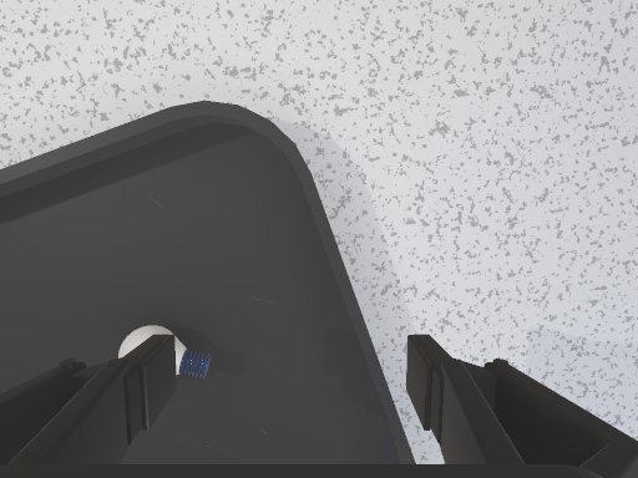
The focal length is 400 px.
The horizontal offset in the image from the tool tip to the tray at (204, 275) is 0.055m left.
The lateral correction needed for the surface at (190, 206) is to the left.
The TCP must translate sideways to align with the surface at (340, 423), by 0.025m right.
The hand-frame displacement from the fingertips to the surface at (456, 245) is 0.094m right, 0.035m up and 0.085m forward.
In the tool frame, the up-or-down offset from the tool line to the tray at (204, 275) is 0.019m up.
